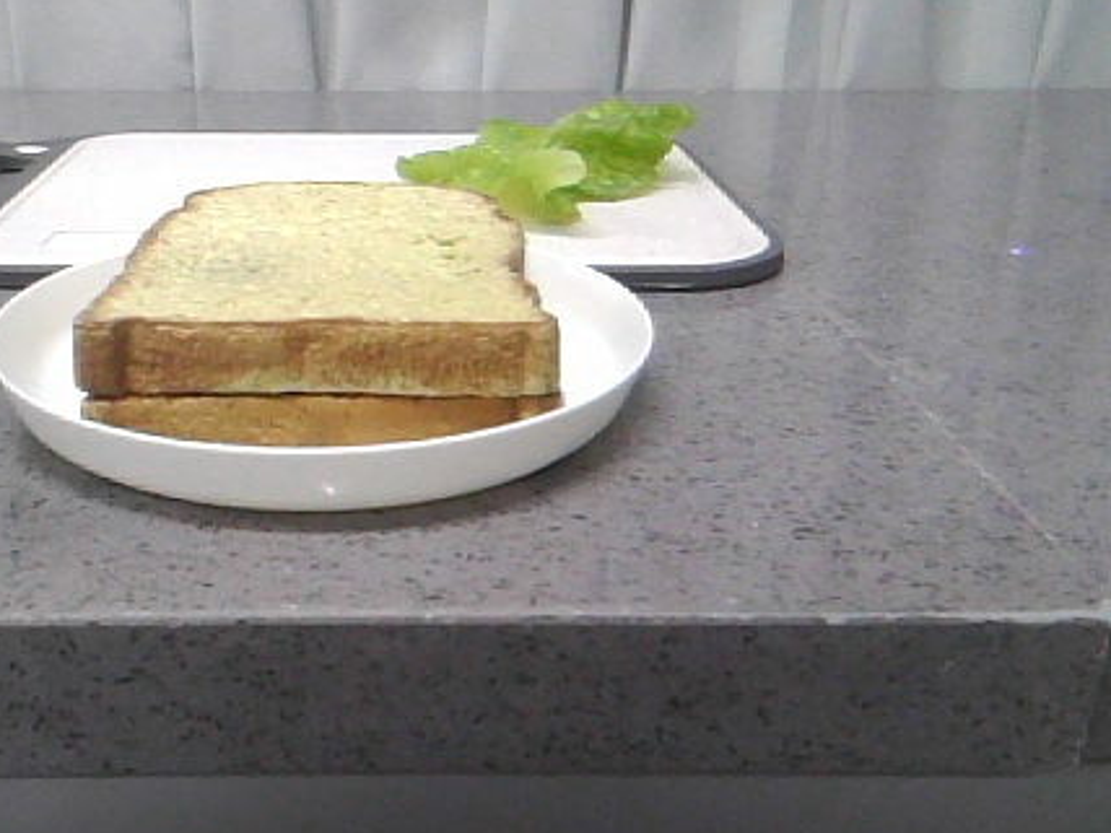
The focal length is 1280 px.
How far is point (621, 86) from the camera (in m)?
0.85
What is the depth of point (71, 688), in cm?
26.4
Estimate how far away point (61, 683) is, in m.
0.26
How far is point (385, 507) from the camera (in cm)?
28.9
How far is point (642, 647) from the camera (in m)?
0.26
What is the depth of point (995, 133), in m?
0.88
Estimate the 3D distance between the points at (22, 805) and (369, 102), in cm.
63.6
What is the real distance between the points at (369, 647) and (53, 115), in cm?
67.8
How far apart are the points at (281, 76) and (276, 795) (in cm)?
63.3
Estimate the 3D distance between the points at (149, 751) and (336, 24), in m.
0.67
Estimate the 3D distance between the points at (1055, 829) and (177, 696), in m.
0.21
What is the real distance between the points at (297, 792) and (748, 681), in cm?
10.7
